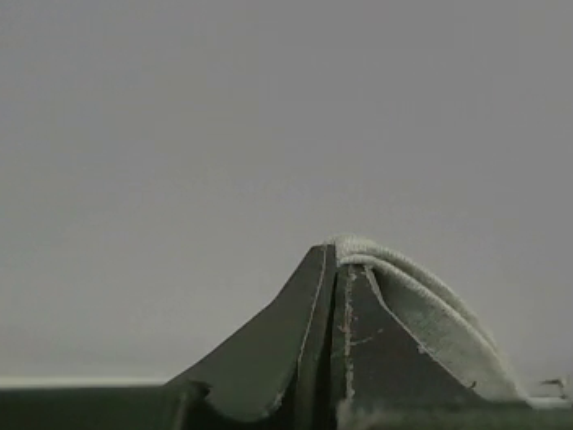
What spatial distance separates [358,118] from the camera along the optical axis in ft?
1.831

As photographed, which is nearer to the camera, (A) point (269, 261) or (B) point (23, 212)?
(B) point (23, 212)

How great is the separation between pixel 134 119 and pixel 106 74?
45 millimetres

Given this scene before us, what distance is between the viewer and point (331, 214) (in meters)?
0.632

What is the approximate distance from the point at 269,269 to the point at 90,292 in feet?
0.566

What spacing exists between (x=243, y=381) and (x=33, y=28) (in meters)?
0.445

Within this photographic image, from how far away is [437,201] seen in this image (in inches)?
25.48

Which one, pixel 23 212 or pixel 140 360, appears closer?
pixel 23 212

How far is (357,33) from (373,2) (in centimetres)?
2.9

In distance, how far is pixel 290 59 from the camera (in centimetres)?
50.7

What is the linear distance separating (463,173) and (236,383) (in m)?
0.581

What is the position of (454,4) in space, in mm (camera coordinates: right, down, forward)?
(137, -172, 493)

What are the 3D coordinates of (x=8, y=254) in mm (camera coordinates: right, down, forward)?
(-241, 33, 599)

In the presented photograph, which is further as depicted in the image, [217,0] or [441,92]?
[441,92]

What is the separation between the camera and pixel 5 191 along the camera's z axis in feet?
1.811

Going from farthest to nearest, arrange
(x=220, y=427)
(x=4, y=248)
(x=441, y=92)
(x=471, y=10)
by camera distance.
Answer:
1. (x=4, y=248)
2. (x=441, y=92)
3. (x=471, y=10)
4. (x=220, y=427)

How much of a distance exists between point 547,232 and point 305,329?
687mm

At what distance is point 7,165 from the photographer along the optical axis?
1.754 ft

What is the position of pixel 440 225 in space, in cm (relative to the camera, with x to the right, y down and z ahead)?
(16.6, 1.2, 67.1)

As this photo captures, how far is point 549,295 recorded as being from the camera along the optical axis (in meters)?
0.801

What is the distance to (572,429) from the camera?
0.032 meters

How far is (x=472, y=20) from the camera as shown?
0.507m

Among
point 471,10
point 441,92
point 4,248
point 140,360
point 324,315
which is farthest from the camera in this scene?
point 140,360
